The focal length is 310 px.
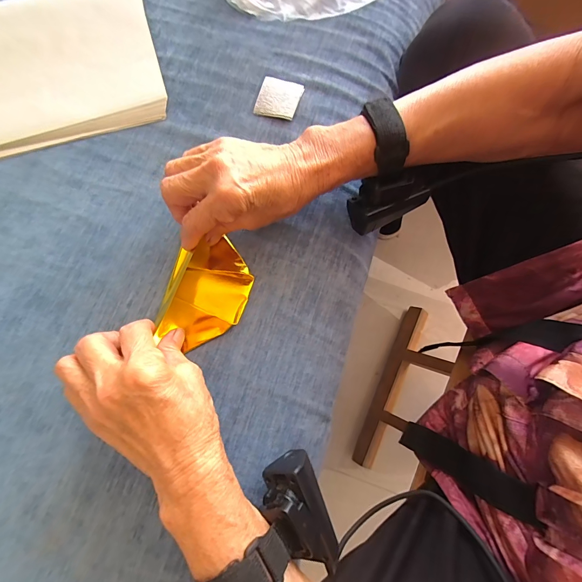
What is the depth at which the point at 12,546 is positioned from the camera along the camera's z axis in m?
0.241

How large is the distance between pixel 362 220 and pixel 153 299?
20.5cm

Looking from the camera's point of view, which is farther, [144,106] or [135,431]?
[144,106]

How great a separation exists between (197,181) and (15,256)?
208 mm

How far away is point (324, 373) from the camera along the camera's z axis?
0.289 meters

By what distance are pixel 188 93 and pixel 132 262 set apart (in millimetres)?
194

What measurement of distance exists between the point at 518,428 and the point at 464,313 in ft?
0.480

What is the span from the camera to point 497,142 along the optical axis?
26.3cm

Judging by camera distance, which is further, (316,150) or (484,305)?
(484,305)

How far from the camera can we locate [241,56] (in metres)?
0.348

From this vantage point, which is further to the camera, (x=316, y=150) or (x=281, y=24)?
(x=281, y=24)

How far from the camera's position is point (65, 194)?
317 millimetres

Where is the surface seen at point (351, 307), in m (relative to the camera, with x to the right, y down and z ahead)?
(0.060, 0.016, 0.312)

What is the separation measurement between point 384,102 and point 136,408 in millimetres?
287

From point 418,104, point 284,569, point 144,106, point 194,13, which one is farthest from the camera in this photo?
point 194,13

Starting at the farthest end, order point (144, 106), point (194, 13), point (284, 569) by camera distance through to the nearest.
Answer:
point (194, 13), point (144, 106), point (284, 569)

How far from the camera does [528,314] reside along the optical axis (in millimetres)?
321

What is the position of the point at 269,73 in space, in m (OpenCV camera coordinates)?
(-0.023, -0.232, 0.337)

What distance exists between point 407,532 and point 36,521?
30.7cm

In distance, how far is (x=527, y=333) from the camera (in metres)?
0.302

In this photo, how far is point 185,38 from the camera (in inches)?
14.09

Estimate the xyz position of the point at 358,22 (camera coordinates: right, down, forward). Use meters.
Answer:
(0.074, -0.293, 0.345)

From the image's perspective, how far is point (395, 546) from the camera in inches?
10.91
